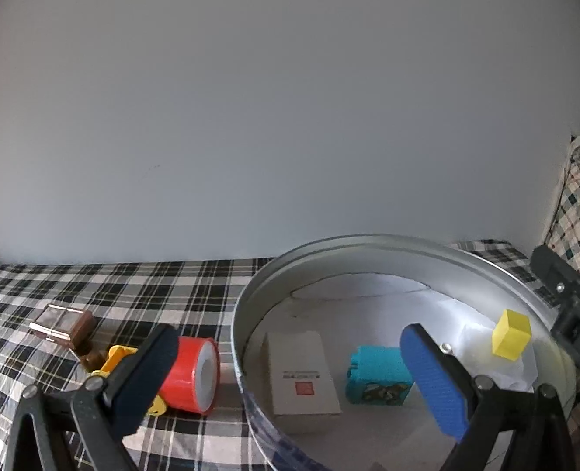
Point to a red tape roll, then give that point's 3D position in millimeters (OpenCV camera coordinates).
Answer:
(194, 375), at (-56, 81, 133)

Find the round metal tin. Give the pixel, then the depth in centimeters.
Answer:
[253,301], 20.3 centimeters

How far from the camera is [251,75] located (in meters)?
0.279

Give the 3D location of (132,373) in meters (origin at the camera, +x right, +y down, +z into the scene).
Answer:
(-0.048, 0.041, 0.063)

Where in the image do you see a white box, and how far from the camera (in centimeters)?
[301,377], 14.9 centimeters

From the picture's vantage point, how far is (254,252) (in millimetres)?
369

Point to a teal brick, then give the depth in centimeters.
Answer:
[377,375], 14.6 centimeters

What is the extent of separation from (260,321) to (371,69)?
32.4 cm

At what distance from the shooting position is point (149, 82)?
0.264 metres

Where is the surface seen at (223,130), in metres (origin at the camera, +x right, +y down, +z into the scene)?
(-0.081, -0.129, 0.303)

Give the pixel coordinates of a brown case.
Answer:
[63,327]

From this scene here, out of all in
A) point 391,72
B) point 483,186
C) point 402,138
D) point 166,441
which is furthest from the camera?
point 483,186

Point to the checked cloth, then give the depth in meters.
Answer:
(78, 283), 0.287 meters

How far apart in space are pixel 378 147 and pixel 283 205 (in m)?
0.150

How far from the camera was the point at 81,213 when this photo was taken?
0.313 metres

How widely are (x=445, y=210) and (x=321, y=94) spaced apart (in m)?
0.262

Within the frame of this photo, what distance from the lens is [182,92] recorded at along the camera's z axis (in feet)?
0.910

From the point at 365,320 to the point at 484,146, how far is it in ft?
1.171

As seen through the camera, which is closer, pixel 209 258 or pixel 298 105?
pixel 298 105

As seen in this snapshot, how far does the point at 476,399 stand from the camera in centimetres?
5.2

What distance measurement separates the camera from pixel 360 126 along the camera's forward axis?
1.043 ft

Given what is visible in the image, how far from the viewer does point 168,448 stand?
11.9 cm

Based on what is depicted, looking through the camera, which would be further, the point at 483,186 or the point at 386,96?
the point at 483,186
